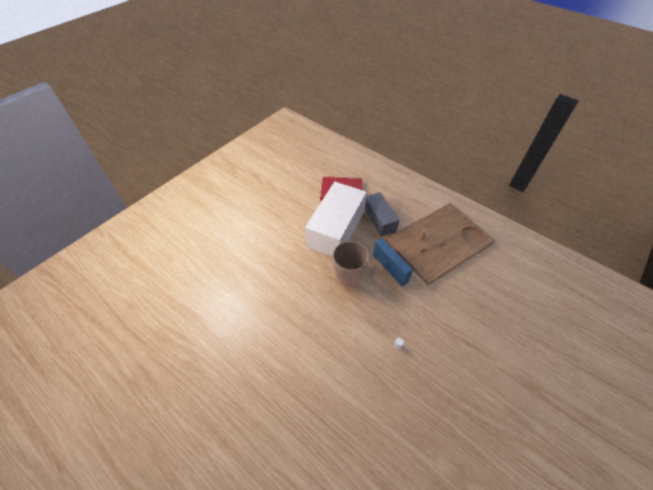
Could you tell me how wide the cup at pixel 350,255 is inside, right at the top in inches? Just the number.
2.8
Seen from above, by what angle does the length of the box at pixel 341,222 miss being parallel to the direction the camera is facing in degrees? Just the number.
24
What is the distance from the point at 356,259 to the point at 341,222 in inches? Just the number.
3.5
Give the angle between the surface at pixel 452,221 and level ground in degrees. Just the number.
0
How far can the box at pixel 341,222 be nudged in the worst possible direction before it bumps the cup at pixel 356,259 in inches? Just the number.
0.6
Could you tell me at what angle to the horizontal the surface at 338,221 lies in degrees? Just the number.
0
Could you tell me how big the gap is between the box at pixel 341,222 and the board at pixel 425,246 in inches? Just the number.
3.2
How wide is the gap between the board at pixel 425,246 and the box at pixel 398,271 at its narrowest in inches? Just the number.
1.2
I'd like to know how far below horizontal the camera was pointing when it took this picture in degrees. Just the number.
53
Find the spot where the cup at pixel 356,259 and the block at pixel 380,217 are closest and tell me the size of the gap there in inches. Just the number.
4.2
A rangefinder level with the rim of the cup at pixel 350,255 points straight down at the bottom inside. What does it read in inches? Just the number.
3.1
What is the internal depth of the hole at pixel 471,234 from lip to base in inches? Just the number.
0.3
